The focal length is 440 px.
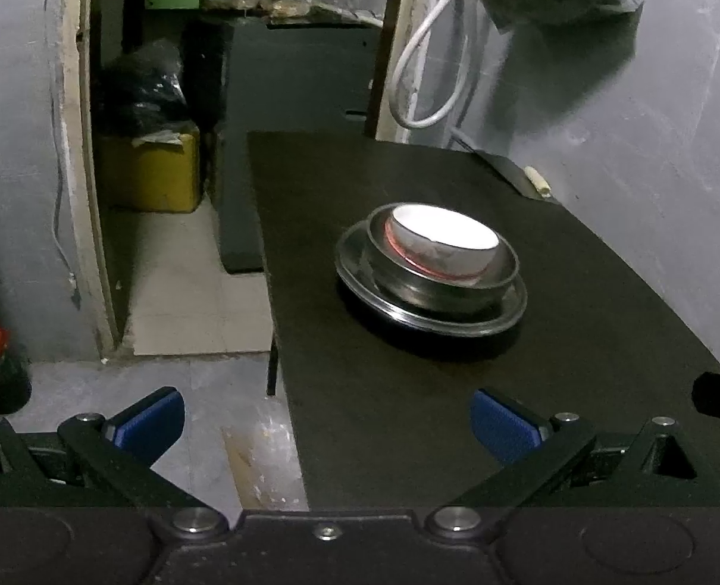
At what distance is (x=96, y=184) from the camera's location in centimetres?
93.4

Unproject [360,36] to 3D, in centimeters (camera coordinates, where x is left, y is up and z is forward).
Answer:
(-1.5, 78.7, 120.0)

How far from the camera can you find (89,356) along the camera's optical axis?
3.729 ft

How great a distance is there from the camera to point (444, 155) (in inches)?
29.62

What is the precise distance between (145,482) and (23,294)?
123.2cm

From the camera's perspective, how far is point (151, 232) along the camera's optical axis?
1718 millimetres

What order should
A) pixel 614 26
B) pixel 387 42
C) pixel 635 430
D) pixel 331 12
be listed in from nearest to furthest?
pixel 635 430
pixel 614 26
pixel 387 42
pixel 331 12

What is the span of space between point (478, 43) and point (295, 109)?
63.8cm

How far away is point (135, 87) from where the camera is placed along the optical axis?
151.2 centimetres

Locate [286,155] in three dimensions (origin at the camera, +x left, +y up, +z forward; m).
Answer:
(0.104, 0.197, 0.610)

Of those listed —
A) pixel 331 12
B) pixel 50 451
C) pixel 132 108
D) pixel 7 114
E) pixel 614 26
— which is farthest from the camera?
pixel 132 108

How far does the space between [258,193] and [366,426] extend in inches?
12.91

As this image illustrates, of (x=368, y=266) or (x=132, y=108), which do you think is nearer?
(x=368, y=266)

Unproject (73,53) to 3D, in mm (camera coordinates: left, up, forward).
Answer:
(579, 491, 667)

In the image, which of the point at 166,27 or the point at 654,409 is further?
the point at 166,27

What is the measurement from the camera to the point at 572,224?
618 millimetres

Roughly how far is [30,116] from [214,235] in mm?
1106

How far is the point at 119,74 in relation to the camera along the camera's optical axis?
4.873 feet

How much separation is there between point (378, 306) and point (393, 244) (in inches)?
2.07

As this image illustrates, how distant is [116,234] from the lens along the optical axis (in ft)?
5.42

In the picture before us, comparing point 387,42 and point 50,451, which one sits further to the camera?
point 387,42

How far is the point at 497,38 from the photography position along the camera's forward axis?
78.3 centimetres

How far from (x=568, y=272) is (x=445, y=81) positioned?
2.107 ft
